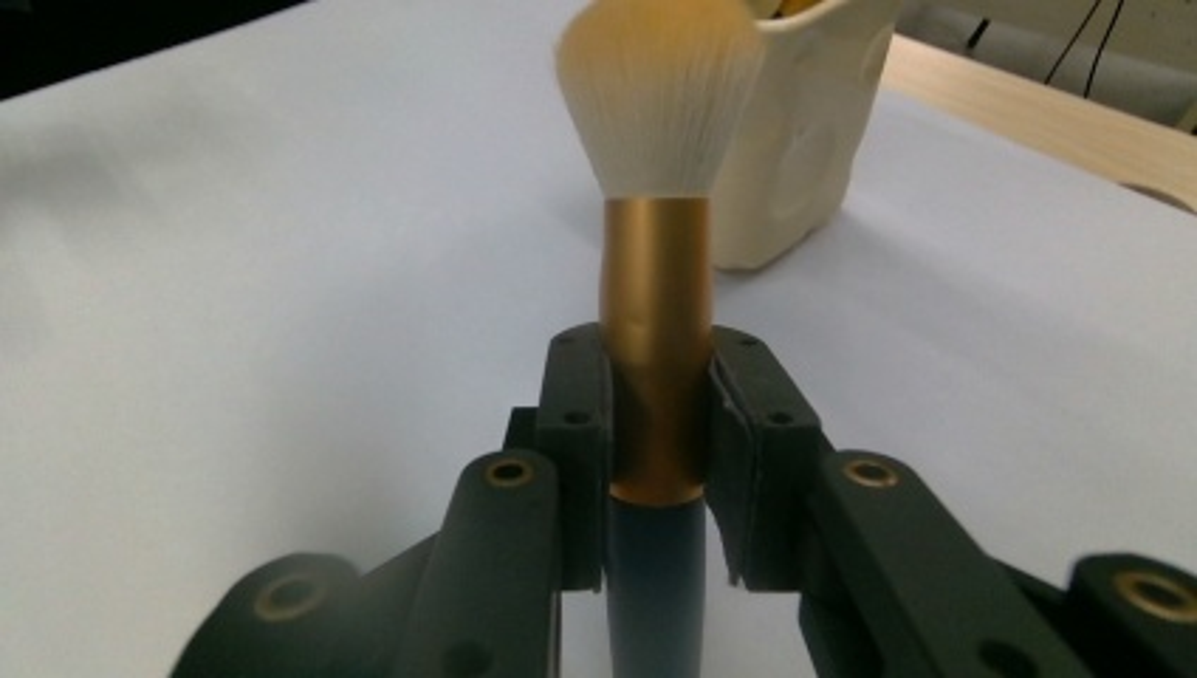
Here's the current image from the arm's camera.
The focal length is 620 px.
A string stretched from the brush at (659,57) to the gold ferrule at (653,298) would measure three centimetres.
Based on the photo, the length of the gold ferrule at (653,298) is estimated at four centimetres.
